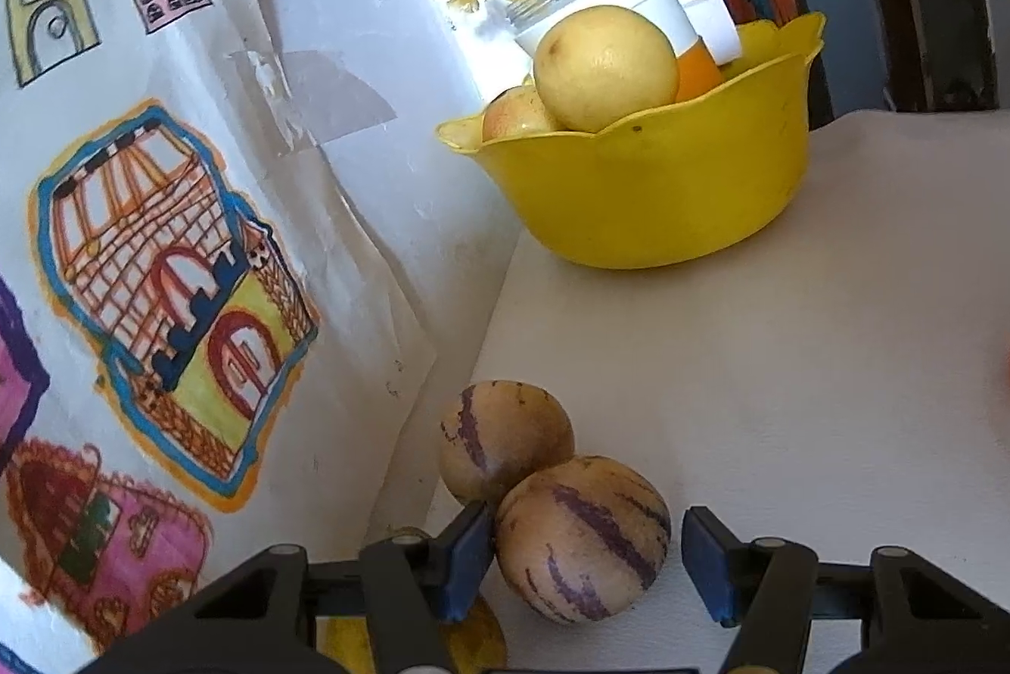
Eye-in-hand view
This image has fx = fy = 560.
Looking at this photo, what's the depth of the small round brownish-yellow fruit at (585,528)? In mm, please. 135 mm.
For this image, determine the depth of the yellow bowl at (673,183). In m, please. 0.229 m.
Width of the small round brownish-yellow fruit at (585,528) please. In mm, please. 45 mm.
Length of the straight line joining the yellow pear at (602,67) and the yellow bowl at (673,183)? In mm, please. 65 mm.
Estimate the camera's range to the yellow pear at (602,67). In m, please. 0.181 m.
